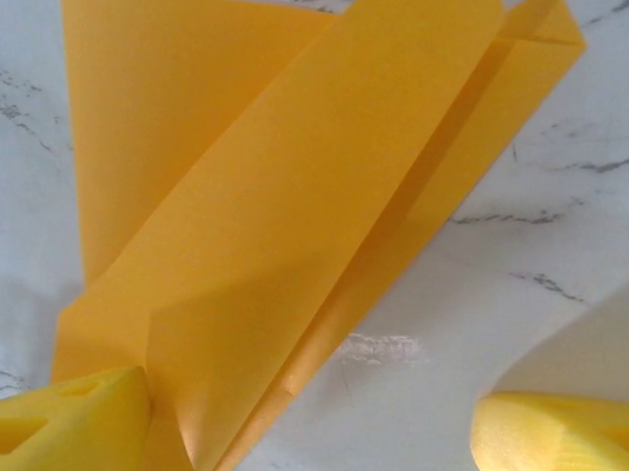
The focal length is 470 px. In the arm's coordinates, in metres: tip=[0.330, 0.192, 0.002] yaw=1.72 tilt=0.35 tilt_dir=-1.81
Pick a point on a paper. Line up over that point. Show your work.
Paper: pixel (273, 154)
Where the gripper would land: (332, 380)
Gap right in the picture ~ -0.008 m
Gap up in the picture ~ 0.048 m
Picture right, in the arm's axes = (cos(yaw), sin(yaw)) = (cos(1.72), sin(1.72)) = (-0.149, 0.989)
Picture up, in the arm's axes = (-sin(yaw), cos(yaw)) = (-0.989, -0.149)
Move = gap right * picture right + gap up * picture up = -0.008 * (-0.149, 0.989) + 0.048 * (-0.989, -0.149) = (-0.046, -0.015) m
Goal = tip + move = (0.330, 0.192) + (-0.046, -0.015) = (0.284, 0.177) m
Length of the move = sqrt((-0.046)**2 + (-0.015)**2) = 0.048 m
Lined up before the move (within 0.02 m)? 0.048 >= 0.02, so no
